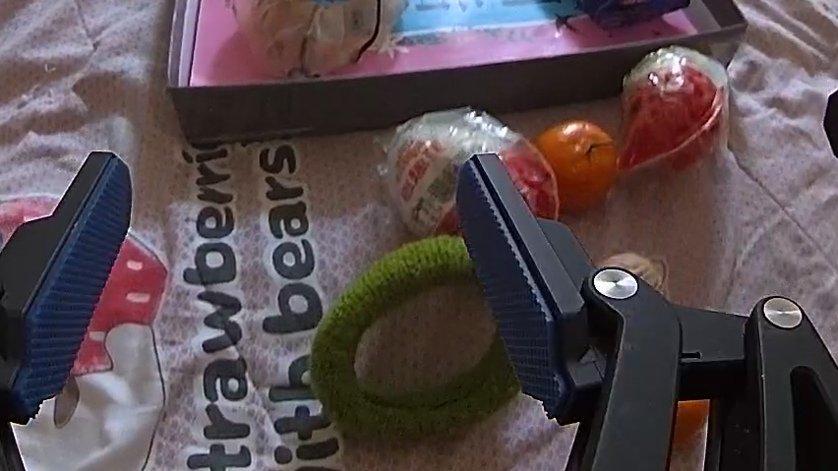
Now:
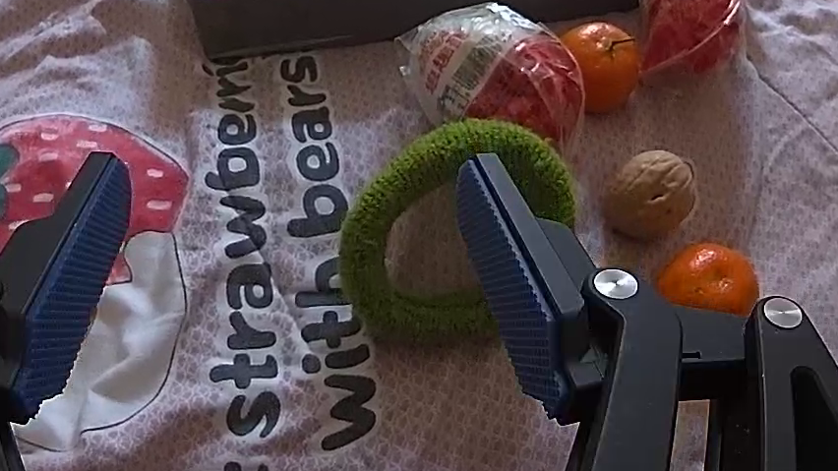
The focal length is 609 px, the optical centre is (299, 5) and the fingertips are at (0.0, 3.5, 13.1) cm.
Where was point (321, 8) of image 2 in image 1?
[300, 100]
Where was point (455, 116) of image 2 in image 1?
[428, 229]
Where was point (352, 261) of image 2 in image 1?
[322, 369]
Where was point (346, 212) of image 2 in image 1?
[319, 313]
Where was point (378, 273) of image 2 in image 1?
[347, 379]
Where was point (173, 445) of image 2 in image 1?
out of view
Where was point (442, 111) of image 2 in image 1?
[416, 220]
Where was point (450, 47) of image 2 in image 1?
[426, 160]
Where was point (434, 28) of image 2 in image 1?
[411, 135]
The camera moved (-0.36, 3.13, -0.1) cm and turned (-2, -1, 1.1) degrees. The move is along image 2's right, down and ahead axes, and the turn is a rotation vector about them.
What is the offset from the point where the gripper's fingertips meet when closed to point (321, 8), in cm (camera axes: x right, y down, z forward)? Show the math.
Same point in image 1: (300, 100)
Lens distortion: small
With the camera's turn undone = (300, 100) rotated by (2, 1, -1.1) degrees = (312, 78)
Shift in y = 78 - 8 = 70 px
Pixels from centre = 78 - 5 = 73 px
Depth = (focal length * move down - pixels from centre * move ahead) / shift = (609 * 3.13 - 73 * (-0.1)) / 70 = (1906.17 - (-7.3)) / 70 = 1913.47 / 70 = 27.3 cm
Right of the camera = (x - centre x) * depth / focal length = (321 - 299) * 27.3 / 609 = 1.0 cm
Down from the camera = (y - centre y) * depth / focal length = (8 - 5) * 27.3 / 609 = 0.1 cm
From the fingertips = (right, down, depth) - fingertips = (1.0, 0.1, 27.3) - (0.0, 3.5, 13.1) = (1.0, -3.4, 14.2) cm
Is that point where the fingertips would close? no
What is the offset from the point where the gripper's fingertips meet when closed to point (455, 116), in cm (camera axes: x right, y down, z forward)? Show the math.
Same point in image 1: (428, 229)
Lens distortion: too large to triangulate
Estimated depth: about 20.2 cm
Right of the camera: about 5.4 cm
Down from the camera: about 3.8 cm
From the fingertips = (right, down, depth) - fingertips = (5.4, 3.8, 20.2) - (0.0, 3.5, 13.1) = (5.4, 0.3, 7.1) cm
Is that point where the fingertips would close? no
